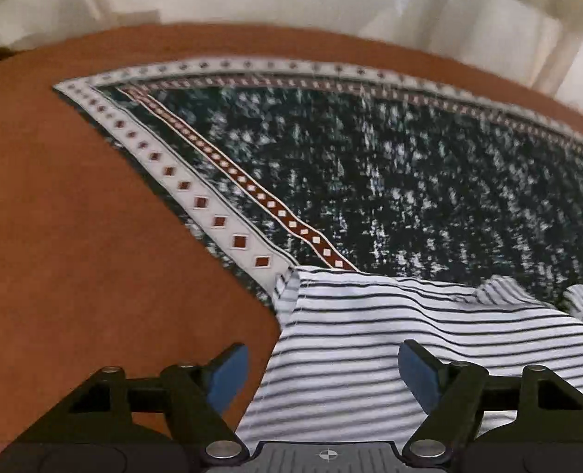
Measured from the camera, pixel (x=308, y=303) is 18 cm away.
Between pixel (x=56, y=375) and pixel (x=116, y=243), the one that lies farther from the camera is pixel (x=116, y=243).
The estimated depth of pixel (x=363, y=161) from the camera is 23 cm.
